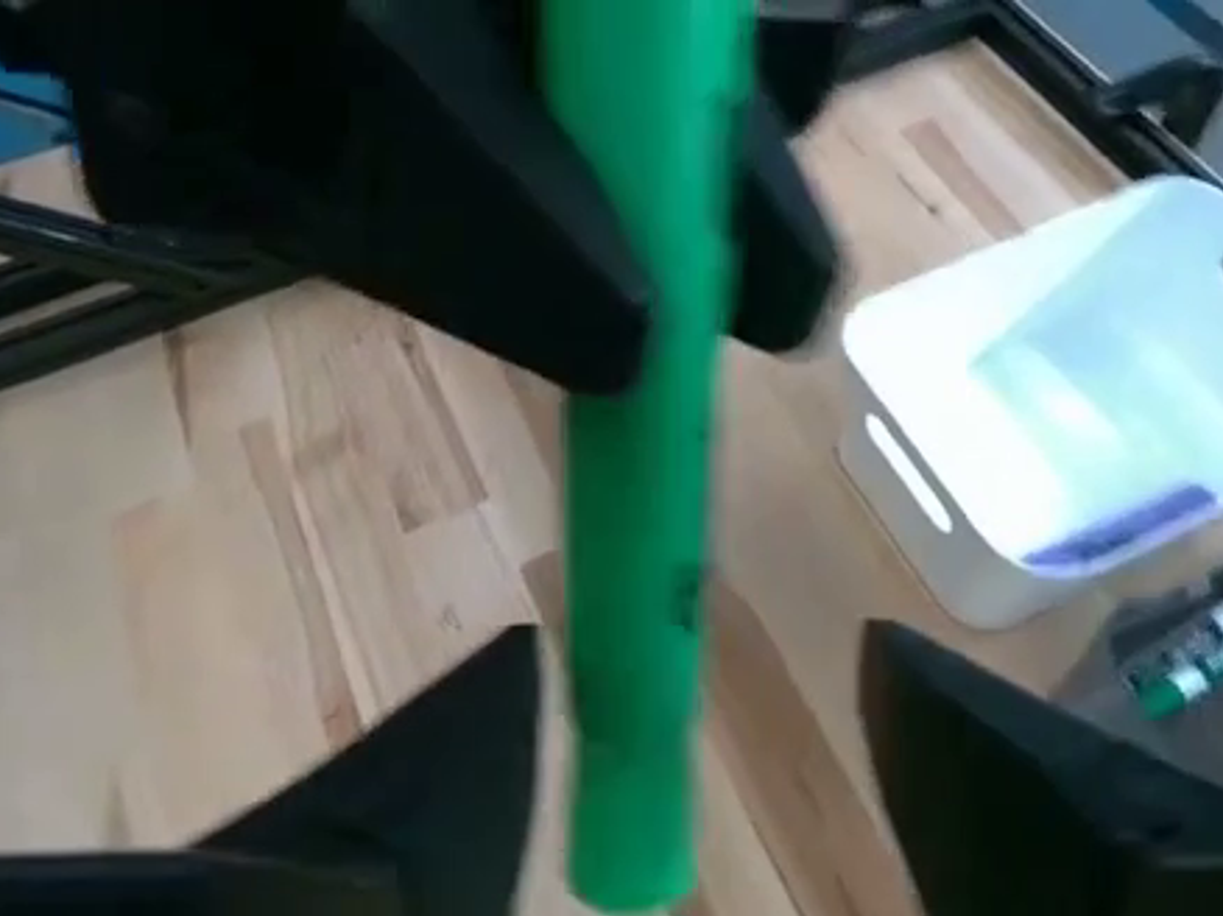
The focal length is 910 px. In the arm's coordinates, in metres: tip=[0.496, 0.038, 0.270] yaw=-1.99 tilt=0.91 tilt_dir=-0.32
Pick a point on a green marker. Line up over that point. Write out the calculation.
Green marker: pixel (649, 57)
Where the gripper would land: (712, 655)
Error right in the image ~ -0.001 m
Error up in the image ~ 0.032 m
Image right, in the arm's axes = (cos(yaw), sin(yaw)) = (cos(-1.99), sin(-1.99)) = (-0.407, -0.913)
Image up, in the arm's axes = (-sin(yaw), cos(yaw)) = (0.913, -0.407)
Move = error right * image right + error up * image up = -0.001 * (-0.407, -0.913) + 0.032 * (0.913, -0.407) = (0.030, -0.012) m
New position = tip + move = (0.496, 0.038) + (0.030, -0.012) = (0.526, 0.026) m
Length of the move = sqrt(0.030**2 + (-0.012)**2) = 0.032 m
Lined up before the move (within 0.02 m)? 0.032 >= 0.02, so no
